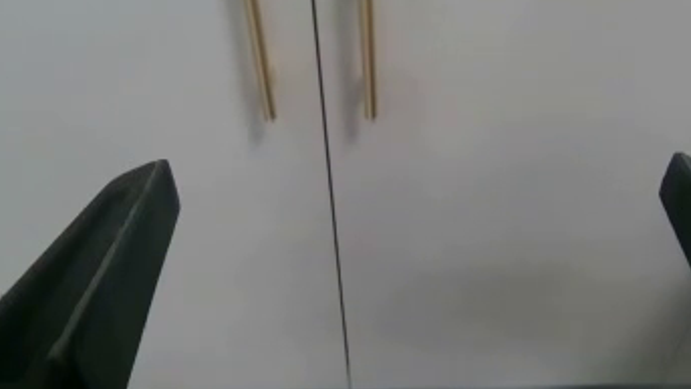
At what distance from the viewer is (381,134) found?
0.577 meters

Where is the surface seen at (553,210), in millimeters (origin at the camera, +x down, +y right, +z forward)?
(16, 207, 641)

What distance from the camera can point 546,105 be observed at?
1.810 feet

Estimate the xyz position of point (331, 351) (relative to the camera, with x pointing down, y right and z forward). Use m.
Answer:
(0.198, -0.017, 0.820)

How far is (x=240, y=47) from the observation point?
51.5cm

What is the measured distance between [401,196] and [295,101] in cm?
14.7

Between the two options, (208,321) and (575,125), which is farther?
(208,321)

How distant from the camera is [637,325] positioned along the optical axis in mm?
778

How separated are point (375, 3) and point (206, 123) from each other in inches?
7.18

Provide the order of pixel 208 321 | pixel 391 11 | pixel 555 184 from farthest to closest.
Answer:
1. pixel 208 321
2. pixel 555 184
3. pixel 391 11

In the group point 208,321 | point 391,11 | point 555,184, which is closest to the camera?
point 391,11

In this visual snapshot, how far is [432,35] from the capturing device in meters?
0.507

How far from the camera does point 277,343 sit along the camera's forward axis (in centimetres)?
80.7

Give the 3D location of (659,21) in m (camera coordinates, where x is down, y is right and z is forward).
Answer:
(-0.134, 0.244, 0.495)

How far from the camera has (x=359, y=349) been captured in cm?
81.7

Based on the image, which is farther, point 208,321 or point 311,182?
point 208,321

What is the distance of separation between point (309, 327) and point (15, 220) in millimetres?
338

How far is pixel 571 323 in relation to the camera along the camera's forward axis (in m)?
0.776

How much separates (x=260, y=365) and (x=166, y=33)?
47.8cm

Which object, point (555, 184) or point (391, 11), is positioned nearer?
point (391, 11)

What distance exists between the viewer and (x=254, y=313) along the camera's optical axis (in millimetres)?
759

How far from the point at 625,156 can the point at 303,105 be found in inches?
11.74

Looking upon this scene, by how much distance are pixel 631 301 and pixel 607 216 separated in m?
0.156
